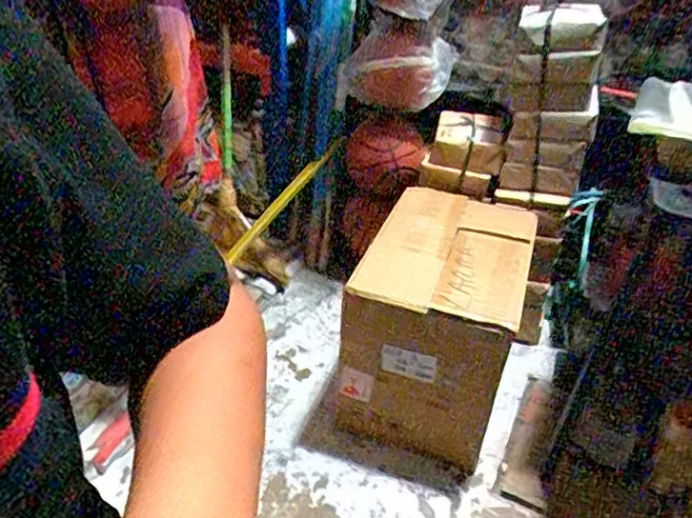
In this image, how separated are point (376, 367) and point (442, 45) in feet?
2.689

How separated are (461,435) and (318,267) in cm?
92.5

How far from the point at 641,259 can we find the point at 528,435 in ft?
1.646

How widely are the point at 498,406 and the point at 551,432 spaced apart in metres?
0.188

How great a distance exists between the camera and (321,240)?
1.994 metres

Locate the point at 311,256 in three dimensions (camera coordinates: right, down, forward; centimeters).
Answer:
(-12.4, -0.8, 204.8)

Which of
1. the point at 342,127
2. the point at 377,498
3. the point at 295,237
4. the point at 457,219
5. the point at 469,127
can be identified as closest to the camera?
the point at 377,498

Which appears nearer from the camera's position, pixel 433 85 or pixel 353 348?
pixel 353 348

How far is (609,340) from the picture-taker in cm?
150.5

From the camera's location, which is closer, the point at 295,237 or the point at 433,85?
the point at 433,85

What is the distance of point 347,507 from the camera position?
123.1cm

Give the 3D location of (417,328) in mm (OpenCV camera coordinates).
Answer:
(144, 140, 1166)

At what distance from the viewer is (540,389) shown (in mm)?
1501

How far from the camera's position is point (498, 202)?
1476 mm

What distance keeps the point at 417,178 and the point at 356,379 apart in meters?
0.628

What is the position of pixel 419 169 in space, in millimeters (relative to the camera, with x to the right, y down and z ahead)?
(209, -254, 1626)

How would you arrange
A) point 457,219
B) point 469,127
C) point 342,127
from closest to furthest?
point 457,219 < point 469,127 < point 342,127

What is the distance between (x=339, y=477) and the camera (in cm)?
128.2

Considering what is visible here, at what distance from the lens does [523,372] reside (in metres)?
1.579

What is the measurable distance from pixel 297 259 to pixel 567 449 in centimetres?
110.3

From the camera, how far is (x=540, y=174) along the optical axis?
1.527 metres

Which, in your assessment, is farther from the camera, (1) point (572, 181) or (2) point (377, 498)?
(1) point (572, 181)

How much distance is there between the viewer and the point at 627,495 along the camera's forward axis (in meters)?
1.218
